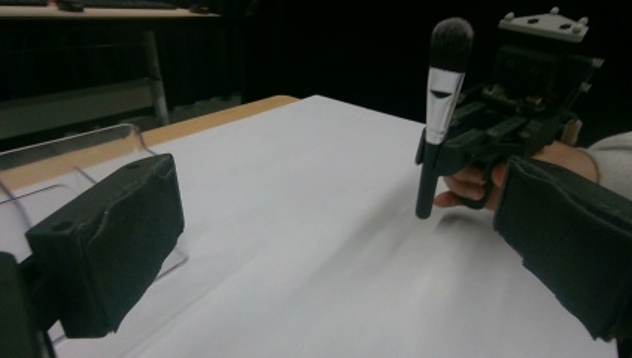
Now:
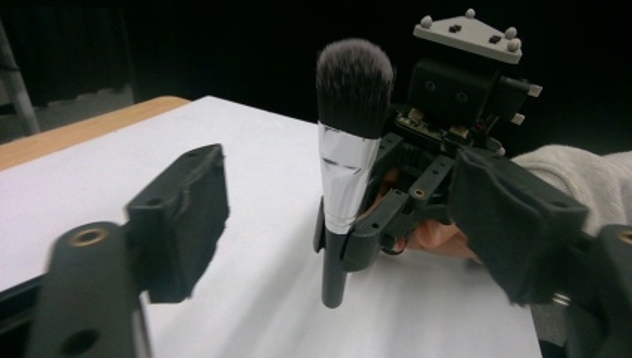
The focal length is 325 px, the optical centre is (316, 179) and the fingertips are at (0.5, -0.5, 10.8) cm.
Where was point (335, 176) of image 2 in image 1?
[437, 101]
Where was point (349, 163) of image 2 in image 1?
[446, 90]
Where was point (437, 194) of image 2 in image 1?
[509, 138]
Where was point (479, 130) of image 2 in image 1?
[551, 100]
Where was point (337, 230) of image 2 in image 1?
[434, 140]
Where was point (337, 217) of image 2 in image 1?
[434, 130]
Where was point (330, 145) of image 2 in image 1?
[435, 81]
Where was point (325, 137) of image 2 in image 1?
[432, 77]
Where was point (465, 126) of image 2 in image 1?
[539, 95]
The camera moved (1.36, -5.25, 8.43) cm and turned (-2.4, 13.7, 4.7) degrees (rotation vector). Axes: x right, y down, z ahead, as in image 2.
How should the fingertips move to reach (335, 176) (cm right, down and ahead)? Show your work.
Same point in image 1: (437, 101)
Lens distortion: small
Without the rotation = (437, 101) rotated by (2.4, -13.7, -4.7) degrees = (348, 85)
Disparity in y = 85 - 176 = -91 px
Pixels from centre = 85 - 179 = -94 px
Depth = (focal length × move down - pixels from centre × move ahead) / disparity = (325 × (-5.25) - (-94) × 8.43) / (-91) = (-1706.25 - (-792.42)) / (-91) = -913.83 / (-91) = 10.0 cm
Right of the camera = (x - centre x) × depth / focal length = (335 - 316) × 10.0 / 325 = 0.6 cm
Down from the camera = (y - centre y) × depth / focal length = (176 - 179) × 10.0 / 325 = -0.1 cm
From the fingertips = (right, down, depth) - fingertips = (0.6, -0.1, 10.0) - (0.5, -0.5, 10.8) = (0.1, 0.4, -0.8) cm
Between the fingers? yes
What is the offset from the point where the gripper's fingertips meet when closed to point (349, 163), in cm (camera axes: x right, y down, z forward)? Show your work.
Same point in image 1: (446, 90)
Lens distortion: small
Without the rotation = (446, 90) rotated by (2.4, -13.7, -4.7) degrees = (356, 74)
Disparity in y = 74 - 163 = -89 px
Pixels from centre = 74 - 179 = -105 px
Depth = (focal length × move down - pixels from centre × move ahead) / disparity = (325 × (-5.25) - (-105) × 8.43) / (-89) = (-1706.25 - (-885.15)) / (-89) = -821.1 / (-89) = 9.2 cm
Right of the camera = (x - centre x) × depth / focal length = (349 - 316) × 9.2 / 325 = 0.9 cm
Down from the camera = (y - centre y) × depth / focal length = (163 - 179) × 9.2 / 325 = -0.5 cm
From the fingertips = (right, down, depth) - fingertips = (0.9, -0.5, 9.2) - (0.5, -0.5, 10.8) = (0.4, 0.0, -1.6) cm
Between the fingers? yes
